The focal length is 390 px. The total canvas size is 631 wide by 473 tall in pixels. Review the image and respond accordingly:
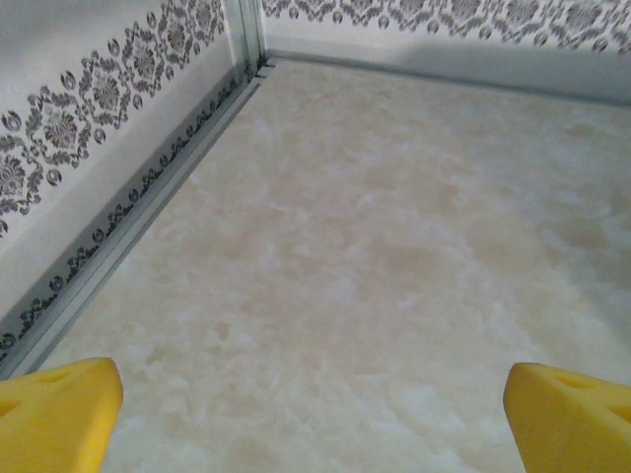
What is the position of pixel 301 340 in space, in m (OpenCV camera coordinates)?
(-0.005, 0.070, 0.270)

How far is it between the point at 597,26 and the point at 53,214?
572 millimetres

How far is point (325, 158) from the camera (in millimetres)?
389

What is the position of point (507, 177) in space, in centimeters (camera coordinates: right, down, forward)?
(18.5, -5.8, 35.9)

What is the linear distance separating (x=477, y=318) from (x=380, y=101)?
277mm

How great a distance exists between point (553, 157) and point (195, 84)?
1.342 feet

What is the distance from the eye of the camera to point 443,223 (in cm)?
32.9

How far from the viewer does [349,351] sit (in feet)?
0.863

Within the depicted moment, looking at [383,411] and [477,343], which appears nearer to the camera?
[383,411]

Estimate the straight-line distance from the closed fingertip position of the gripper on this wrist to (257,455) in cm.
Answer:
16.4

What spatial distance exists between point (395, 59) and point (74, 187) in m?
0.407

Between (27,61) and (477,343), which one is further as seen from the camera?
(27,61)

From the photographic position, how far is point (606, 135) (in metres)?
0.390

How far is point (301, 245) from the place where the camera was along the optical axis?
322 mm

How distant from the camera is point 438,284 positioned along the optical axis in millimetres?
292

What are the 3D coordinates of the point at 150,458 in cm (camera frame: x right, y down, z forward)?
(-9.4, 13.0, 22.8)

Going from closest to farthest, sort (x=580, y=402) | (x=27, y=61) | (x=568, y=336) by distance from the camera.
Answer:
1. (x=580, y=402)
2. (x=568, y=336)
3. (x=27, y=61)

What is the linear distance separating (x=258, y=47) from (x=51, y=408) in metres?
0.559

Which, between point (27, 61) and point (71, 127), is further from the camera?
point (71, 127)

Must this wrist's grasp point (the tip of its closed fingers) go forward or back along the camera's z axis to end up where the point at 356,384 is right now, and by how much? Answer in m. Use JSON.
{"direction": "forward", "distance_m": 0.155}

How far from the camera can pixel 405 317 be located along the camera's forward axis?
10.88 inches

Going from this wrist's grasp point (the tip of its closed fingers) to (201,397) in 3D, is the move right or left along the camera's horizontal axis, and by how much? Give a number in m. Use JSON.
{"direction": "left", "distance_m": 0.070}

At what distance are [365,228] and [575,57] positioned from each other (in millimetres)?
338

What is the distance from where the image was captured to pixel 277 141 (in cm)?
41.0

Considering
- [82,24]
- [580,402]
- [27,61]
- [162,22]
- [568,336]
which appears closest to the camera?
[580,402]

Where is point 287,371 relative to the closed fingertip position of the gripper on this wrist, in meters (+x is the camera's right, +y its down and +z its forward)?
(-0.015, 0.053, 0.163)

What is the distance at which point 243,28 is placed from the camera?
0.518m
